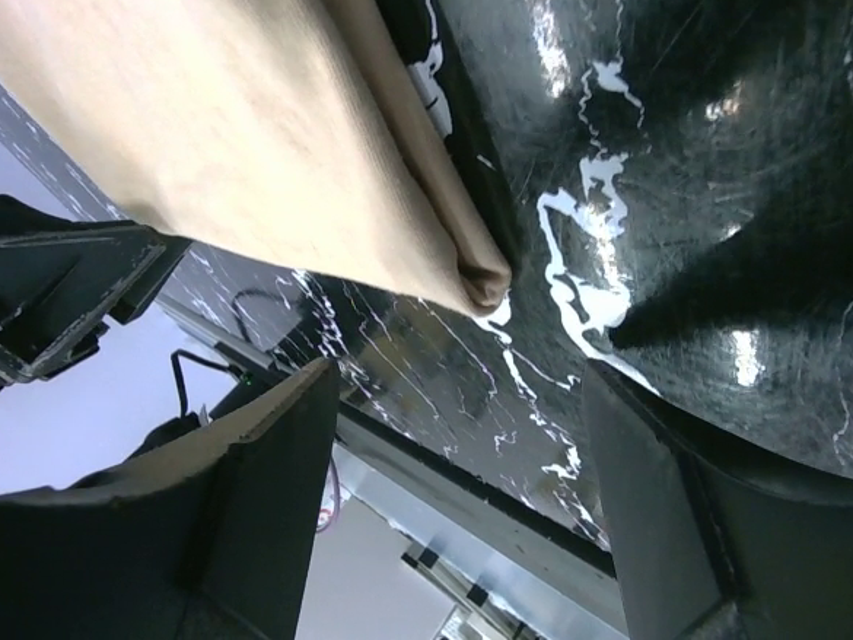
[INFO] the tan cloth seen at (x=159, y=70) side-to-side offset from the gripper axis (inches; count right as positive): -3.3
[INFO] remaining stroke from the fingertips to the tan cloth (inches): 2.7
